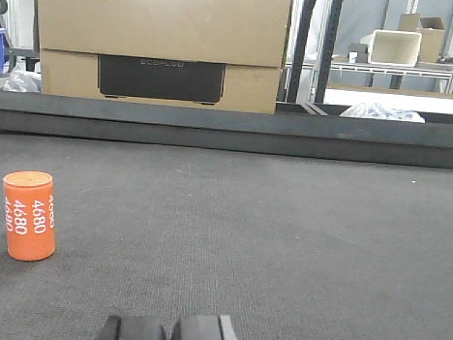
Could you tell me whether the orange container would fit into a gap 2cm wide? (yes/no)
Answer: no
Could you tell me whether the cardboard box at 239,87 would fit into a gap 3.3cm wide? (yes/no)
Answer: no
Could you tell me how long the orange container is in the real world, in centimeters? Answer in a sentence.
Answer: The physical length of the orange container comes to roughly 8.7cm.
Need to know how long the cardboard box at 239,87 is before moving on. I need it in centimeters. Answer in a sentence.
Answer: The longest visible dimension of the cardboard box at 239,87 is 46.0cm.
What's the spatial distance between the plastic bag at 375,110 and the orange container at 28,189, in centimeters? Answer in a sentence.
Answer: Measured point to point, the plastic bag at 375,110 and the orange container at 28,189 are 146.0cm apart.
